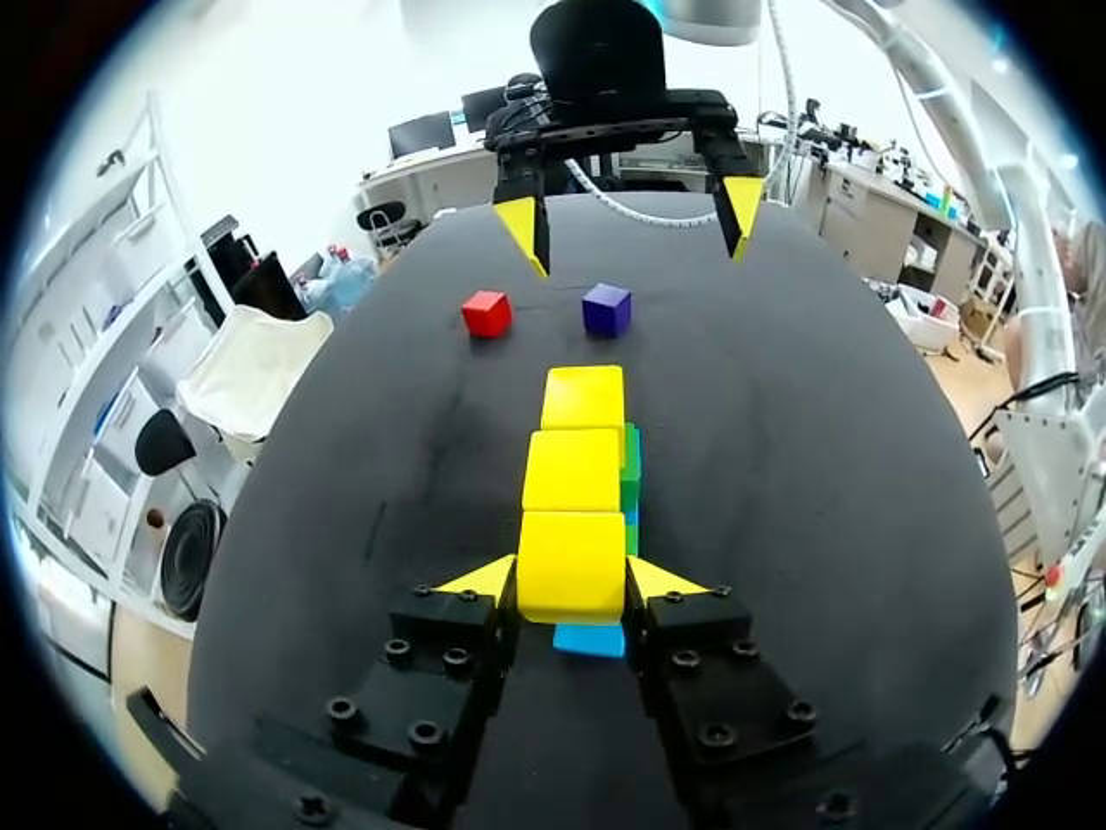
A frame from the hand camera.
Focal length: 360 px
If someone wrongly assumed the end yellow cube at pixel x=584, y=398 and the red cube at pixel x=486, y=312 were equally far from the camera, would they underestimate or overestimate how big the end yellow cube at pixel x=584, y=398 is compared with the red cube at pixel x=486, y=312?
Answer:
overestimate
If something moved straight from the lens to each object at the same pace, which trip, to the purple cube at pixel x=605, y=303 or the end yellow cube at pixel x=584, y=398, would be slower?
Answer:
the purple cube
